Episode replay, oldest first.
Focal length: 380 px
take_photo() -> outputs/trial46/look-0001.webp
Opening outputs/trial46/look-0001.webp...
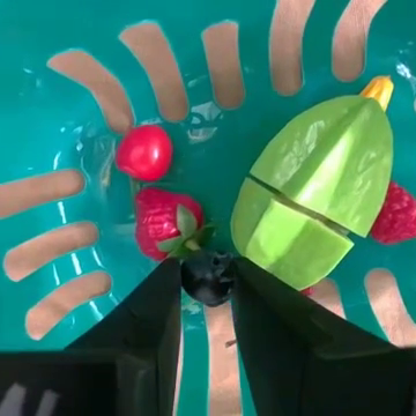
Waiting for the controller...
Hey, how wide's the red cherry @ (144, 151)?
about 23 mm
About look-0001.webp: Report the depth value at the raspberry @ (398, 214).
about 157 mm
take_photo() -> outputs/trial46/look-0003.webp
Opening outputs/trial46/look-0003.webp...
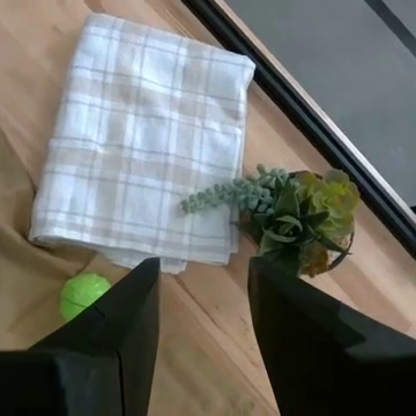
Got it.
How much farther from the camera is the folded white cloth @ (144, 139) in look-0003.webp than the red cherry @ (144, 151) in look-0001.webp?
232 mm
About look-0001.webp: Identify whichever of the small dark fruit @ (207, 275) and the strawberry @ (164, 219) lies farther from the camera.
the strawberry
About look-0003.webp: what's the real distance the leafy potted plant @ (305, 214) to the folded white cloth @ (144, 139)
about 175 mm
